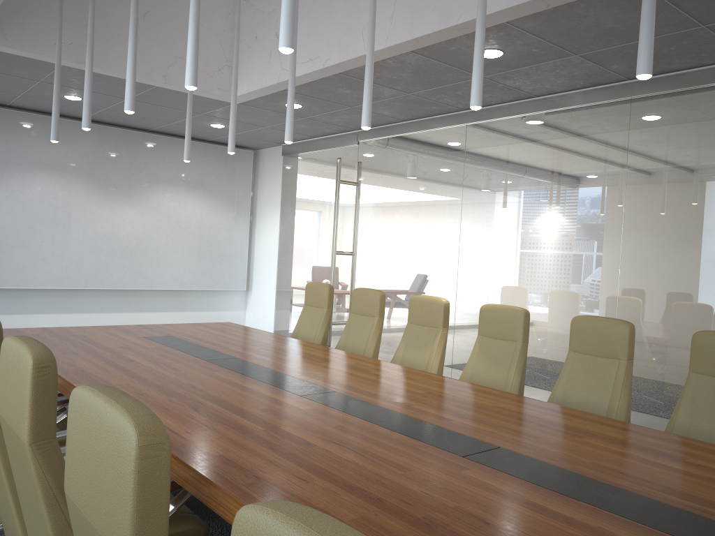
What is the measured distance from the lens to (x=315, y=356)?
4922mm

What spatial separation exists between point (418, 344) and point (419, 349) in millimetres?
51

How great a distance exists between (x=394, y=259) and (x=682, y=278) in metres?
3.69

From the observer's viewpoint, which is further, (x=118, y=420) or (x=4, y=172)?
(x=4, y=172)

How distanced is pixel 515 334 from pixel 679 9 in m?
2.48

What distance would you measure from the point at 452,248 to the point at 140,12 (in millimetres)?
4355

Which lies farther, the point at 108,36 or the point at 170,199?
the point at 170,199

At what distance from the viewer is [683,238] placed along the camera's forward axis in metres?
5.42

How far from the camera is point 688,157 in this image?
17.8ft

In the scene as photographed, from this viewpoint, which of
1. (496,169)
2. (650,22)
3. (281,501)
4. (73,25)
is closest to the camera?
(281,501)

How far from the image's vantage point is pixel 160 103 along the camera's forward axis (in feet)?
25.9

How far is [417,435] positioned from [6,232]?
7.75 meters

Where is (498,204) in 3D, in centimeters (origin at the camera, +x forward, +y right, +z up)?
(696, 159, 71)

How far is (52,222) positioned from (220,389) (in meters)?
6.56

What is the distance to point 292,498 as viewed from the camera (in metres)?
2.09

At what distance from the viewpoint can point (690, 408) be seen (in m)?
3.60

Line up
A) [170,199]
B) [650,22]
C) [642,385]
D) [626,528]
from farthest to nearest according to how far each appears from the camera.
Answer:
1. [170,199]
2. [642,385]
3. [650,22]
4. [626,528]

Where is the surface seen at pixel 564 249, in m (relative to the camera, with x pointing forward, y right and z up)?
(6.31, 2.11, 0.19)

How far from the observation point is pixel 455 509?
207cm

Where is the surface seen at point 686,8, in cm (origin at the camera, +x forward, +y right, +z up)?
(415, 221, 174)

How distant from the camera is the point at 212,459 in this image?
242 cm

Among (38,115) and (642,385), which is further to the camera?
(38,115)

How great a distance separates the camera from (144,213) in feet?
32.1
